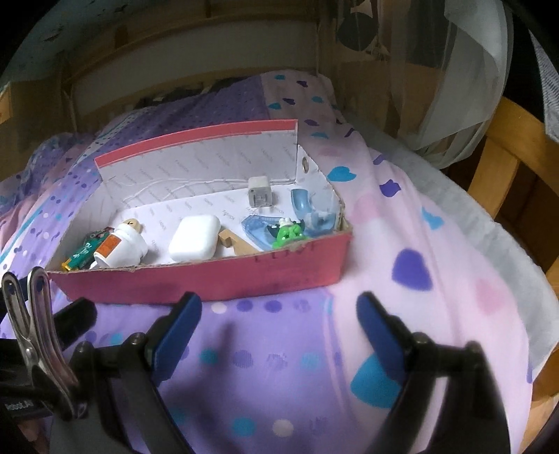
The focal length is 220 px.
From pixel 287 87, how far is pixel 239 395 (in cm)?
77.5

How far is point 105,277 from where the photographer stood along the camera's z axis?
0.388 ft

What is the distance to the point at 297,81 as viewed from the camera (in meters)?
0.613

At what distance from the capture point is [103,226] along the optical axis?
225 mm

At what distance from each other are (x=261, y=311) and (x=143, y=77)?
5.367 feet

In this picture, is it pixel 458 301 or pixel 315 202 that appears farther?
pixel 315 202

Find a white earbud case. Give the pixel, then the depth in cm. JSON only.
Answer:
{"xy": [196, 238], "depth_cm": 17.7}

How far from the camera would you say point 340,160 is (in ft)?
1.027

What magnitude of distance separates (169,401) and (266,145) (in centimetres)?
26.9

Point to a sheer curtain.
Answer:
(465, 80)

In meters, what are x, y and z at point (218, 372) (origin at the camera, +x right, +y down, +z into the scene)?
(-0.036, 0.081, 0.106)

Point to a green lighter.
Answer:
(86, 253)

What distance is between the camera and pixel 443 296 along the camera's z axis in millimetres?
131

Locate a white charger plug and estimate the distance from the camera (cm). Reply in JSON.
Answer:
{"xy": [260, 192], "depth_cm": 23.6}

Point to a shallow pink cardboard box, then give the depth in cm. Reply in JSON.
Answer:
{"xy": [217, 276], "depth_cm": 13.5}

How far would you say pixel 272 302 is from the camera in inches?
5.88

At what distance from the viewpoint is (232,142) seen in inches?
9.41

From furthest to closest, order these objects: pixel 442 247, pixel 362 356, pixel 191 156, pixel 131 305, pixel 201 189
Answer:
pixel 201 189, pixel 191 156, pixel 442 247, pixel 131 305, pixel 362 356

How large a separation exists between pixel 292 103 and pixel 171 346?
670 mm

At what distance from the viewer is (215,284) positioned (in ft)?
0.455

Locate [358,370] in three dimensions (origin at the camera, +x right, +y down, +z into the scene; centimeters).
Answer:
(4.7, 8.0, 10.4)

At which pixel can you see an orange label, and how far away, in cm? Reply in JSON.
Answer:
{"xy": [109, 246], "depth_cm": 14.3}

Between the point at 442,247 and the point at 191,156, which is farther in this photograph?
the point at 191,156
